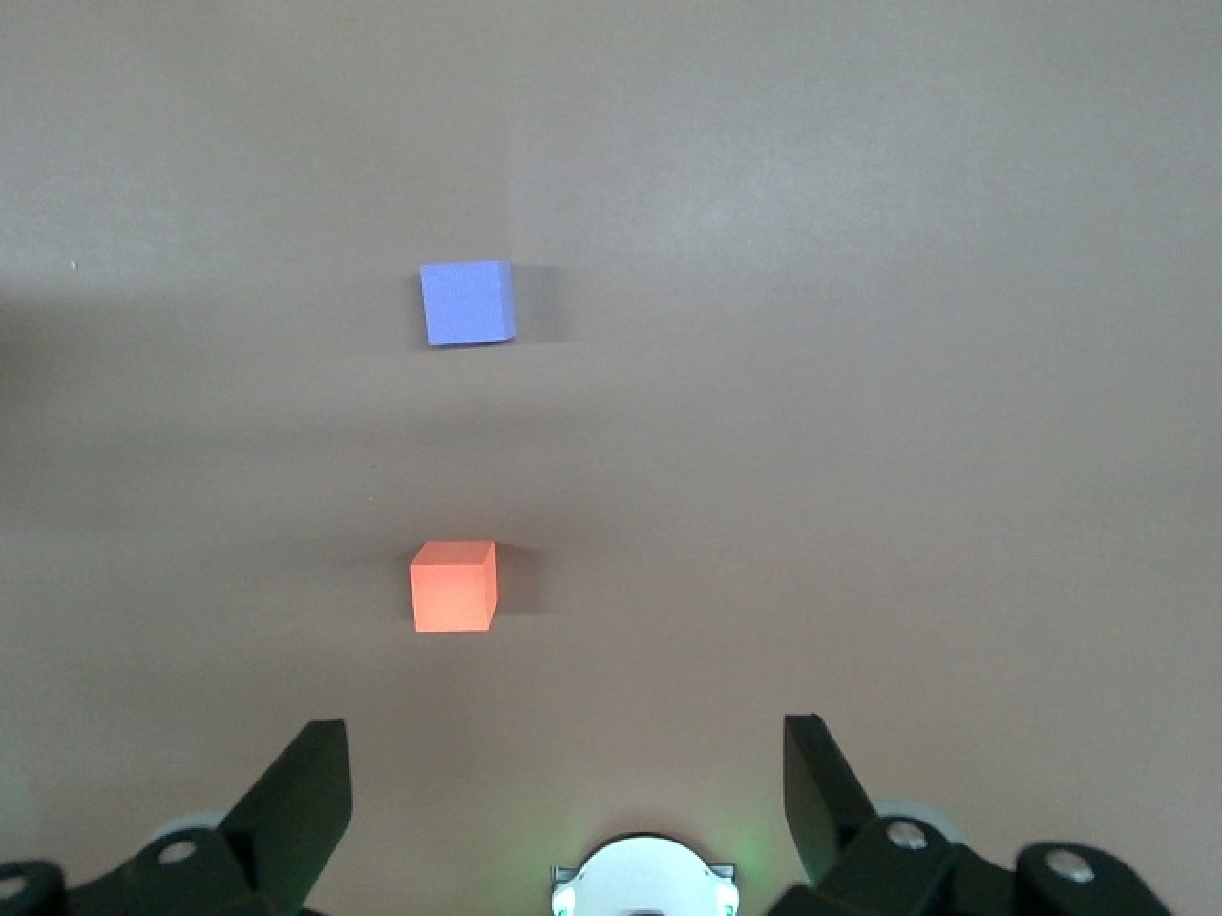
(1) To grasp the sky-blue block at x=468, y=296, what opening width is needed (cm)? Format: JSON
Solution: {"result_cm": 6.8}
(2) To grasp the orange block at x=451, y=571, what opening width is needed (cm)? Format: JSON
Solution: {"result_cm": 7.0}
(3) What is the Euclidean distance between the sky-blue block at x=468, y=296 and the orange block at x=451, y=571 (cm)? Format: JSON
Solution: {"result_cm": 22.6}
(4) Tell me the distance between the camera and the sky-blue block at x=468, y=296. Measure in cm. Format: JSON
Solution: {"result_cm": 56.8}
